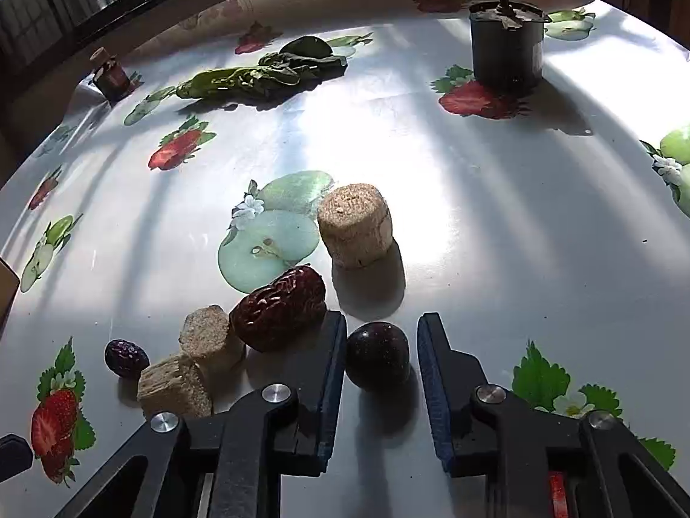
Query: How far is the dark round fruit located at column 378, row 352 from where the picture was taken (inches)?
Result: Estimated at 4.7 in.
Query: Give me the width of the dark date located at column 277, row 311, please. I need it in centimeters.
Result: I'd estimate 2.4 cm.
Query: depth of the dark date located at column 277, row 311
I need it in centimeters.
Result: Roughly 14.3 cm from the viewpoint.
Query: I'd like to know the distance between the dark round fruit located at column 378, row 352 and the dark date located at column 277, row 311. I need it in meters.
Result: It comes to 0.047 m.
